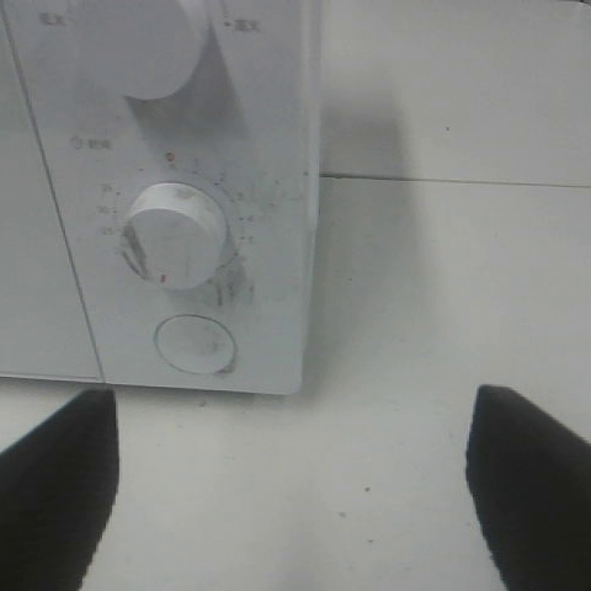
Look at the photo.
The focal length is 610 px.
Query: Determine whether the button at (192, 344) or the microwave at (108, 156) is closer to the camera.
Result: the microwave
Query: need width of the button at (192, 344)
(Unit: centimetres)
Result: roughly 3.5 centimetres
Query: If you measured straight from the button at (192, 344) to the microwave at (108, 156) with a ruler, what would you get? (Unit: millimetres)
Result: roughly 92 millimetres
